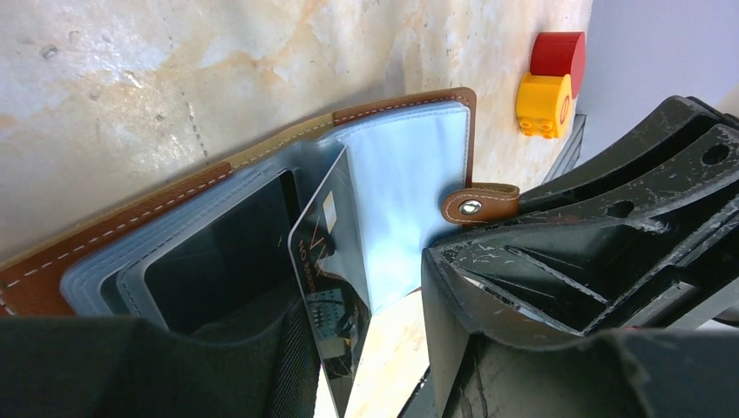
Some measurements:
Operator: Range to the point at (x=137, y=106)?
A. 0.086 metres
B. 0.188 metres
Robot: A.
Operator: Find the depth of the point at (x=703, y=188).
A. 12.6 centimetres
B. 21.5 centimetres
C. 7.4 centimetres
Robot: A.
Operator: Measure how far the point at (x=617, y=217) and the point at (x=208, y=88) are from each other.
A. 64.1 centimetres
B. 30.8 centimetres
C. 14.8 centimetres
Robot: C.
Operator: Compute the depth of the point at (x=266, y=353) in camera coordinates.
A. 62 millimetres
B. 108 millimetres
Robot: A.
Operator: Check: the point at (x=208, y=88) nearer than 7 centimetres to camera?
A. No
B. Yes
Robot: A.
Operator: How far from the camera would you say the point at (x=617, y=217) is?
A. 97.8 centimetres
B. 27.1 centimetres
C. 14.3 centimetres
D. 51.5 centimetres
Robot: C.
